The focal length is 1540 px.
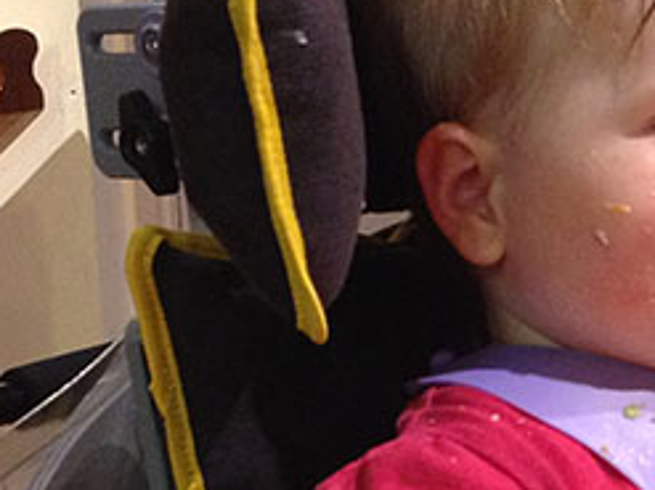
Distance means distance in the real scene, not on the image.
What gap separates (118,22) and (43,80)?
1303 millimetres

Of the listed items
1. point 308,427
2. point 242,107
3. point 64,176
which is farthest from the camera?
point 64,176

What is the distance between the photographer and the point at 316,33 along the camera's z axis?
61 centimetres

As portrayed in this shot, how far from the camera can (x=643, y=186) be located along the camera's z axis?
0.63m

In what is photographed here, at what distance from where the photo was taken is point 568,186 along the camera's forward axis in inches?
25.8

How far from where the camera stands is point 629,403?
666 millimetres

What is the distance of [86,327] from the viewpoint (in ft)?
6.81

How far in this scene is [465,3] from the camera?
0.67 meters

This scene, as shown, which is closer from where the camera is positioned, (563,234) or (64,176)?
(563,234)

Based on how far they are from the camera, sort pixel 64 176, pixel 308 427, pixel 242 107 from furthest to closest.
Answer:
1. pixel 64 176
2. pixel 308 427
3. pixel 242 107

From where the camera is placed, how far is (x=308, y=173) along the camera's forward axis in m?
0.62

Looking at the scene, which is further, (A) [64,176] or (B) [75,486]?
(A) [64,176]

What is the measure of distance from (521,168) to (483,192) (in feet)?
0.11

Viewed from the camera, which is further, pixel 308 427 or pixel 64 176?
pixel 64 176

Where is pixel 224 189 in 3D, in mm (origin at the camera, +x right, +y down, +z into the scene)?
(-41, -22, 640)

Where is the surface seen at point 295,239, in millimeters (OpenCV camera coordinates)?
(-12, -2, 614)

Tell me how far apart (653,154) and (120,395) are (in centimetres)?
32

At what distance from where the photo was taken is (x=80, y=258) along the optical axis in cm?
209

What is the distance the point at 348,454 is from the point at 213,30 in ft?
0.75

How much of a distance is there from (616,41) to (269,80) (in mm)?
148

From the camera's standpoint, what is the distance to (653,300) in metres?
0.65

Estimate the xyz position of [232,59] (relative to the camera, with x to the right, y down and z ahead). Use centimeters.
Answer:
(-4, -7, 62)

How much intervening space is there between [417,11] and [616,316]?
164 mm
